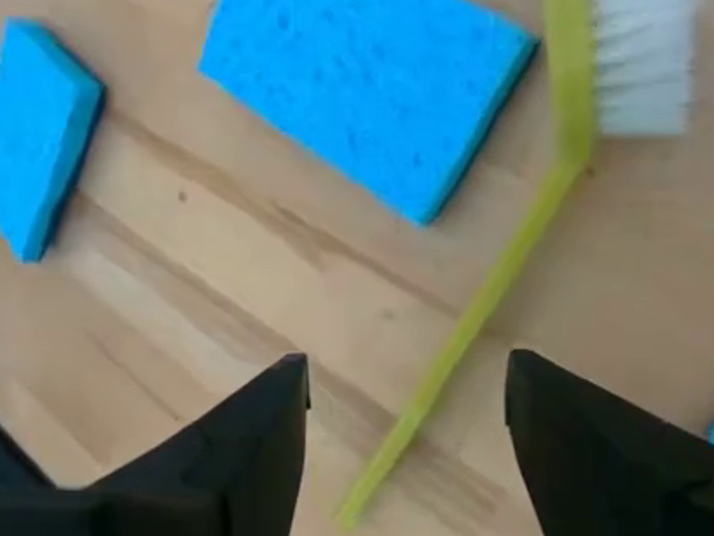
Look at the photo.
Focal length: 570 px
Q1. Less than 8 cm between the lens and the yellow-green brush @ (503,292)?
A1. no

Q2. Find the distance between the blue sponge @ (374,82) and the camera. [centimetres]
A2. 17.5 cm

Q3. Which is at a greater distance from the camera, the surface at (292,447) or the surface at (262,229)?
A3. the surface at (262,229)

Q4. Tell me how far into the scene the surface at (189,409) sits, measured from the camera. [centimetres]
A4. 27.5 cm

Q5. The surface at (56,107) vs the surface at (634,355), which is nearer the lens?
A5. the surface at (634,355)

Q6. How far do you reckon the yellow-green brush @ (503,292) is from the blue sponge @ (374,82)? [centimetres]
A6. 7.7 cm

